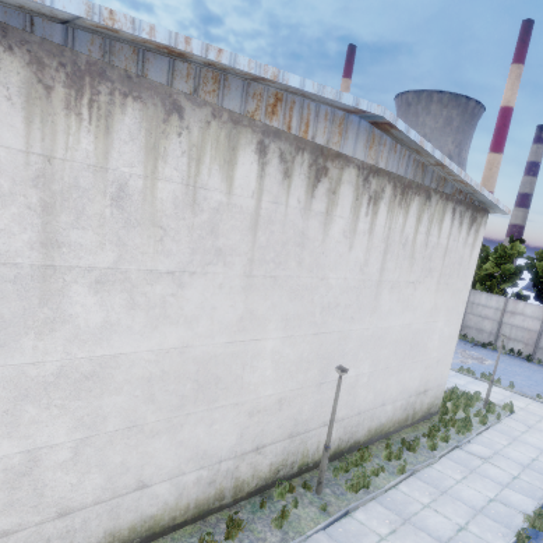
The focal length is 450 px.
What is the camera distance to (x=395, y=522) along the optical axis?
31.5 ft

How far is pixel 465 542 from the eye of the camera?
9.11 meters

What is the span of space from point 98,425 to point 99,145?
420cm

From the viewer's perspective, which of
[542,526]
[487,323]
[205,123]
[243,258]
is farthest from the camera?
[487,323]

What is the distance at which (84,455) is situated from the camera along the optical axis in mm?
7176

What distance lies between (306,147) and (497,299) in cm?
2702

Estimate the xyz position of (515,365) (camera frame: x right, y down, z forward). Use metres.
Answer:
(15.63, 5.93, 26.42)

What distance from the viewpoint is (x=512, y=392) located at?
20624 millimetres

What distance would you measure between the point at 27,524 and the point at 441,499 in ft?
30.6

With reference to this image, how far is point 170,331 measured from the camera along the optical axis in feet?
25.7

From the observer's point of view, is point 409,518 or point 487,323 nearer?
point 409,518

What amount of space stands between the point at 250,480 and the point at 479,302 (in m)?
27.1

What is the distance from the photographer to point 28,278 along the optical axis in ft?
20.6

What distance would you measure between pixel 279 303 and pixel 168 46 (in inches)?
193

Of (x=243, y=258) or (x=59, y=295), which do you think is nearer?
(x=59, y=295)

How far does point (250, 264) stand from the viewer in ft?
28.7

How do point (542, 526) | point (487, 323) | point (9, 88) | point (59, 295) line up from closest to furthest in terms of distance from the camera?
1. point (9, 88)
2. point (59, 295)
3. point (542, 526)
4. point (487, 323)

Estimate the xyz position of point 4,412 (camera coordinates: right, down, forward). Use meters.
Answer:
(-3.60, 1.96, 6.34)

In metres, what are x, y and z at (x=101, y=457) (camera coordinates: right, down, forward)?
(-2.77, 3.08, 7.37)

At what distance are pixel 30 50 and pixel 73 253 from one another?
7.85 ft

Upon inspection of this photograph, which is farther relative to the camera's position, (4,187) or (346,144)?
(346,144)

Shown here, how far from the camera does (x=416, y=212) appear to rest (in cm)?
1239

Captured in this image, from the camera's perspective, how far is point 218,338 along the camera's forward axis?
28.0 feet
